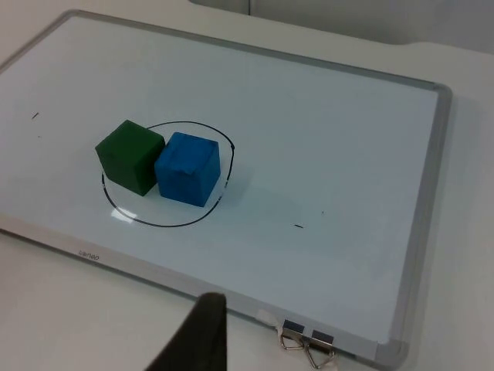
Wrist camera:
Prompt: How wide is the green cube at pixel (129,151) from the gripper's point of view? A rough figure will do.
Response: 0.06 meters

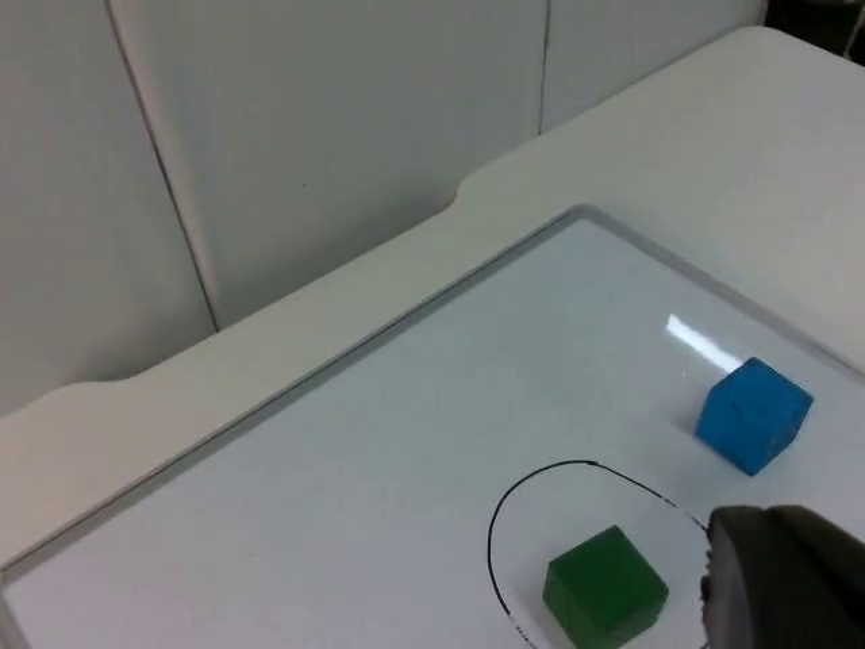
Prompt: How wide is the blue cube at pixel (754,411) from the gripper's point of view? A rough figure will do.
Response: 0.06 meters

